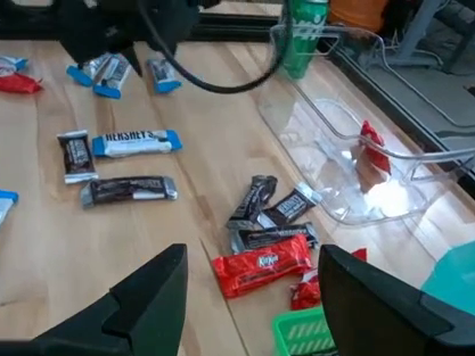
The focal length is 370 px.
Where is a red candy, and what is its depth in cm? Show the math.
Pixel: (250, 268)
Edges: (258, 249), (268, 282)
Size in the image = sqrt((268 - 258)^2 + (282 - 249)^2) = 34 px
Real size ≈ 2.9 cm
Depth = focal length * real size / size in the image = 370 * 2.9 / 34 = 31.6 cm
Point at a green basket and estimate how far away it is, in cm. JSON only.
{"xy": [303, 337], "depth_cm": 26.5}
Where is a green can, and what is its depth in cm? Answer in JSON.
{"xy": [303, 29], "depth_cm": 51.7}
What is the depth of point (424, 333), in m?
0.061
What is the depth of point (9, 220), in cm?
32.1
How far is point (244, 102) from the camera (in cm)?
52.3
